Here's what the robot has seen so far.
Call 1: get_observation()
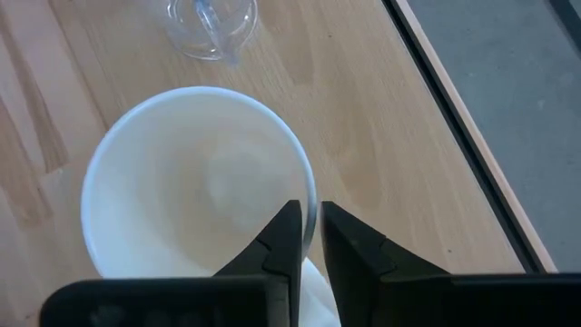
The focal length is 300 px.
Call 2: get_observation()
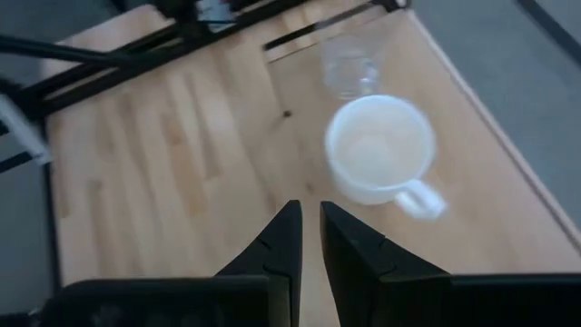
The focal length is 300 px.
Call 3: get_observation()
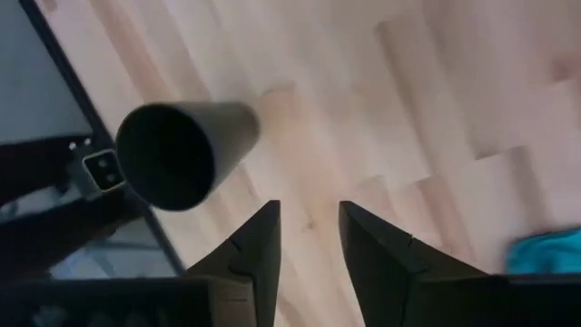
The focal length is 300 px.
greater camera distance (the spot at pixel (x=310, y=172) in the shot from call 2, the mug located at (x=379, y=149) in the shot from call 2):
the spot at pixel (x=310, y=172) in the shot from call 2
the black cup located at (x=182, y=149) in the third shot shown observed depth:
26.4cm
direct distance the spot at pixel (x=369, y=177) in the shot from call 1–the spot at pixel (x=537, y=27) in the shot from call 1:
151.5cm
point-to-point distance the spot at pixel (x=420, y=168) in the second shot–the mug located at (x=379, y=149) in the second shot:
5.4cm
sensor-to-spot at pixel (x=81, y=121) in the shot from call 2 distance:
60.4cm
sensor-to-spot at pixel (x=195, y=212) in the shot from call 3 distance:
36.4cm
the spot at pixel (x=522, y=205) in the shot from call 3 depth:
28.7cm
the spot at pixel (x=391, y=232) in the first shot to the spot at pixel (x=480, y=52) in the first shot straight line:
133.5cm
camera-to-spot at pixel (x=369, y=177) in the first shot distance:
19.7cm
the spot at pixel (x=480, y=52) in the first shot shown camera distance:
120.2cm
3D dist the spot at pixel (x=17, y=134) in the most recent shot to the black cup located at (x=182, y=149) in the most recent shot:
29.2cm
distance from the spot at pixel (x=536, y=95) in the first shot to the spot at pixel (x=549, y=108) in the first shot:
7.1cm
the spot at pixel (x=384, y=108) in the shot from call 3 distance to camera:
28.8cm
